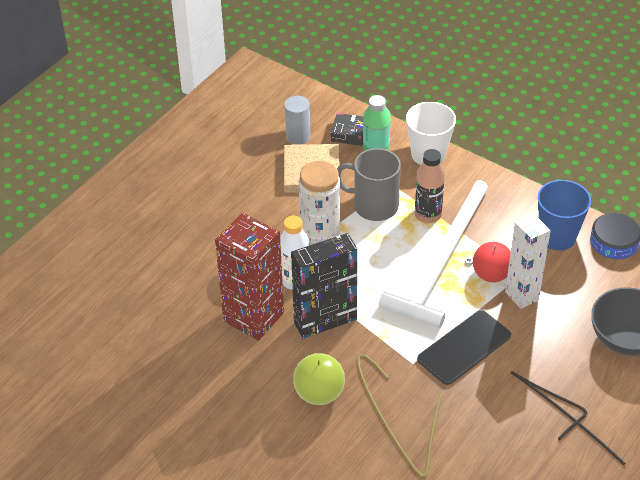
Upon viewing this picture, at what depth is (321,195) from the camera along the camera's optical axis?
227.3 cm

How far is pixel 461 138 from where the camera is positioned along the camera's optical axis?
12.587 feet

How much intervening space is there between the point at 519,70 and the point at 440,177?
1788 millimetres

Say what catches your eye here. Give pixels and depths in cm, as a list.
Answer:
- cylinder [297, 120]: 249.9 cm

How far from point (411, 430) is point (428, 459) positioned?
0.061m

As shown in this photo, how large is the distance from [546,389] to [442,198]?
0.412 metres

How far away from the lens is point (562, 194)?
235.4 centimetres

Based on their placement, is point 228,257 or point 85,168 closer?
point 228,257

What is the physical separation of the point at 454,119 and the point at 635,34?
187.9 centimetres

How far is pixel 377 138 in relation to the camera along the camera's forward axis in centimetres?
249.2

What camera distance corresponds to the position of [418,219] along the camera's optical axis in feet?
7.907

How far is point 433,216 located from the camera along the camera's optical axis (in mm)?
2394

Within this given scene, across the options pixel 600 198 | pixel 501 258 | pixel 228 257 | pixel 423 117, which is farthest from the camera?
pixel 600 198

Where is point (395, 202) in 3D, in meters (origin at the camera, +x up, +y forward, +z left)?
(0.067, 2.399, -0.134)

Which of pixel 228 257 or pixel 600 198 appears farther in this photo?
pixel 600 198

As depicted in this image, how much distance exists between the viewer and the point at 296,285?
215.9cm

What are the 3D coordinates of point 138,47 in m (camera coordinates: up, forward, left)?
(0.588, 4.126, 0.554)

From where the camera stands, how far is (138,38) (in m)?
4.155
